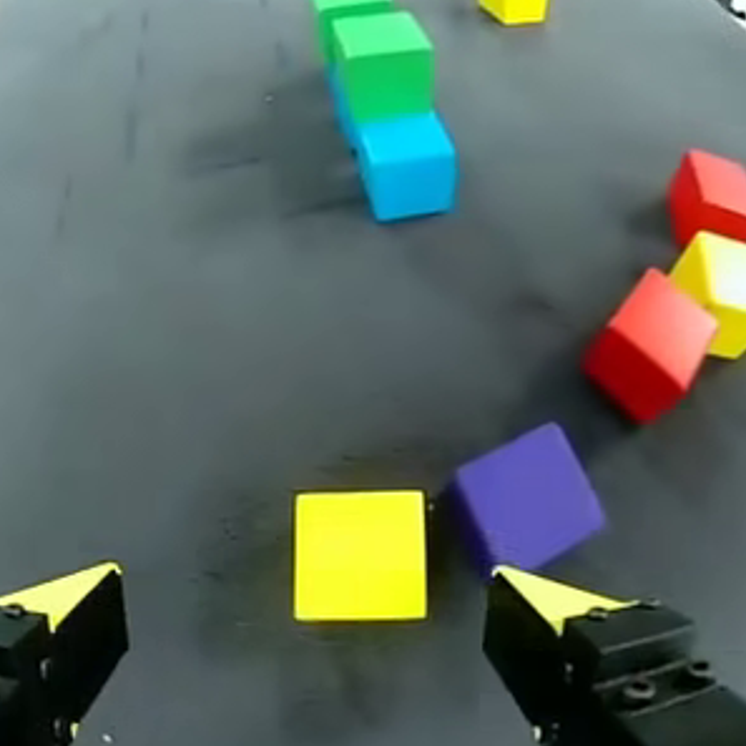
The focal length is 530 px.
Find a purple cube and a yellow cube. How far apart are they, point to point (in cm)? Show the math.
Purple cube: at (528, 496), depth ≈ 11.5 cm
Yellow cube: at (360, 553), depth ≈ 11.6 cm
Difference in the image plane ≈ 4.2 cm
Depth difference = 11.6 - 11.5 = 0.1 cm
Total distance = sqrt(difference in the image plane^2 + depth difference^2) = sqrt(4.2^2 + 0.1^2) = 4.2 cm
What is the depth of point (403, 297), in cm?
17.7
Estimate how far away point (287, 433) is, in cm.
16.3
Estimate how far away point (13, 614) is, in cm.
7.2
